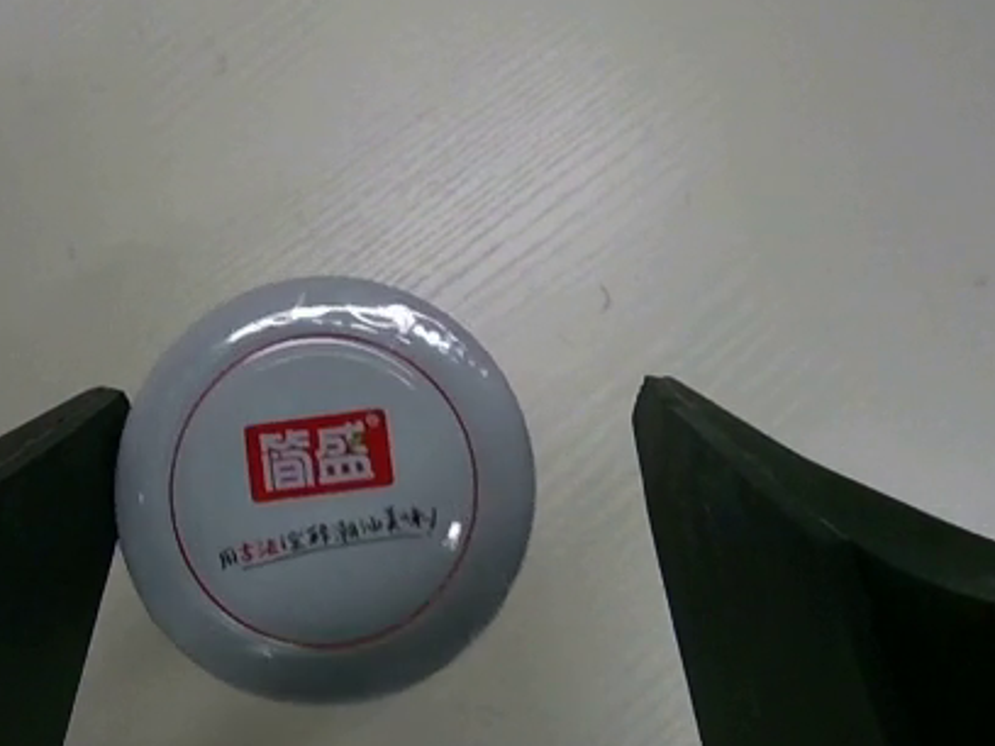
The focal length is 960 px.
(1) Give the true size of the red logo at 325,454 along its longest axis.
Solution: approx. 0.8 inches
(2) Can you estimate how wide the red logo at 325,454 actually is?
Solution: approx. 0.4 inches
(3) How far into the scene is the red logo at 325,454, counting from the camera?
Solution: approx. 5.3 inches
